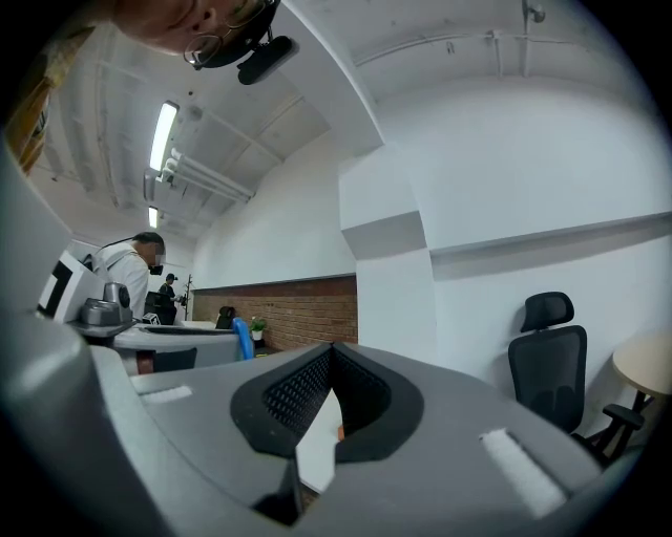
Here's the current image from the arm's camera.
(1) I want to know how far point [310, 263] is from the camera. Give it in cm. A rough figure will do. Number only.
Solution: 120
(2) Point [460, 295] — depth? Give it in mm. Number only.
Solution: 732
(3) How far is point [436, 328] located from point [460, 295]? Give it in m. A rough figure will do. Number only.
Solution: 0.28
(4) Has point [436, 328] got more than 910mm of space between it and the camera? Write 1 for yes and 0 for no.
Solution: 0
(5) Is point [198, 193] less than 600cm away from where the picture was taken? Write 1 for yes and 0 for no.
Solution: 1
